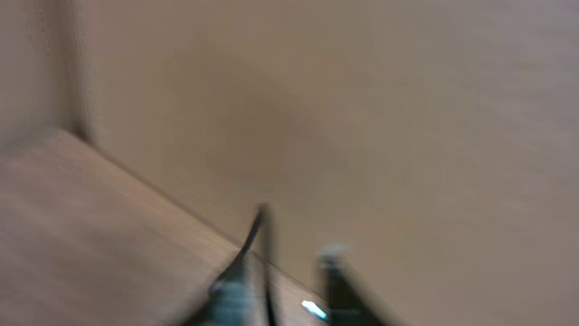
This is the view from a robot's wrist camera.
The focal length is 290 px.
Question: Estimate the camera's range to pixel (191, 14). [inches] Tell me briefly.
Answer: About 9.3 inches from the camera.

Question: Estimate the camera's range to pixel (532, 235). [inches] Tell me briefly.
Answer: About 9.7 inches from the camera.

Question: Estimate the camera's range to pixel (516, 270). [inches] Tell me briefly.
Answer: About 10.8 inches from the camera.

